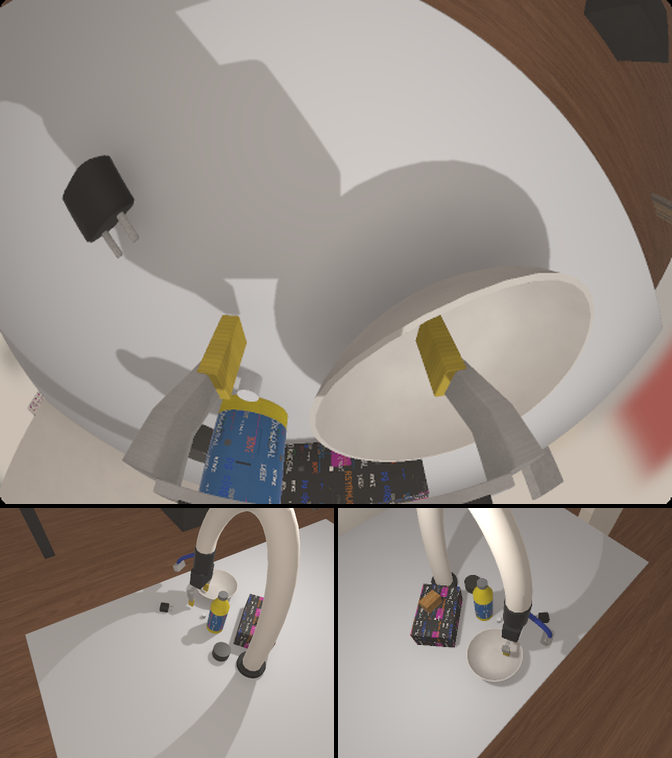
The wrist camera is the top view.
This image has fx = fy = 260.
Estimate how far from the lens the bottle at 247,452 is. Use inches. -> 5.2
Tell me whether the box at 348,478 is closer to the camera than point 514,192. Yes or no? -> no
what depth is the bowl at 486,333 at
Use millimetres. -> 147
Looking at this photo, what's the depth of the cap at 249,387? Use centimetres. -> 14.9
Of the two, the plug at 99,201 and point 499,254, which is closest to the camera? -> plug at 99,201
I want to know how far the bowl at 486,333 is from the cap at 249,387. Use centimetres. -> 16.1
